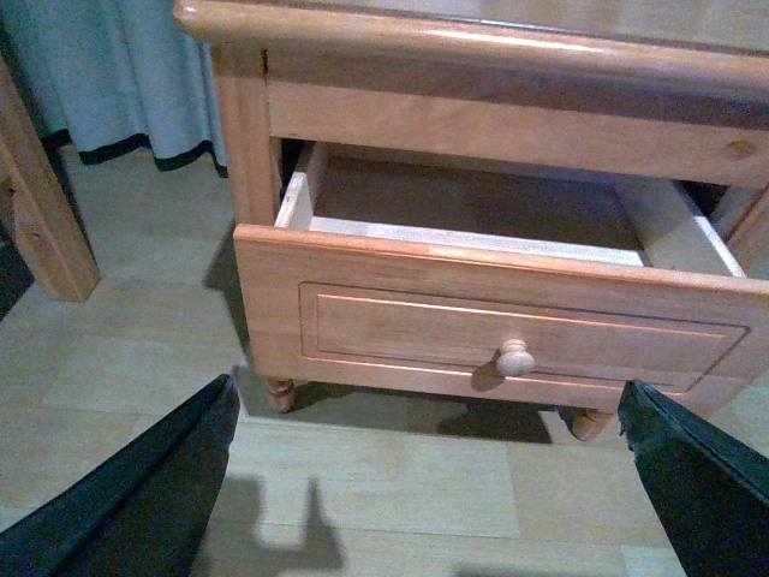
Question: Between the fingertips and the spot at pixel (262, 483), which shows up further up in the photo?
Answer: the fingertips

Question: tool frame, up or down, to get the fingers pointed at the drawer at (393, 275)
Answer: down

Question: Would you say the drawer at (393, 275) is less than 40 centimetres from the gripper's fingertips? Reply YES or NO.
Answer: YES

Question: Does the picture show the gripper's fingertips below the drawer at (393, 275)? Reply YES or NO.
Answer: YES

